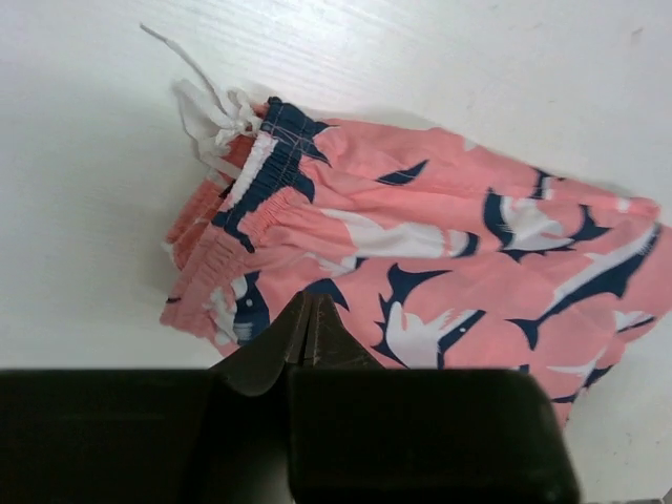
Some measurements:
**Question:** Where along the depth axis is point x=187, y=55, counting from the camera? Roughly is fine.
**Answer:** 22 cm.

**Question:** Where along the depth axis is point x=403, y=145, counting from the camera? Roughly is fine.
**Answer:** 24 cm.

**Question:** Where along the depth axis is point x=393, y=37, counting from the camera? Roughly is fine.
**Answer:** 25 cm.

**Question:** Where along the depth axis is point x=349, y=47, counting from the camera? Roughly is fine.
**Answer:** 24 cm.

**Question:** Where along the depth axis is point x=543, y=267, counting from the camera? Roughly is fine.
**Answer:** 34 cm.

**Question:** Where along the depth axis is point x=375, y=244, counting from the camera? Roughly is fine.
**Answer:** 25 cm.

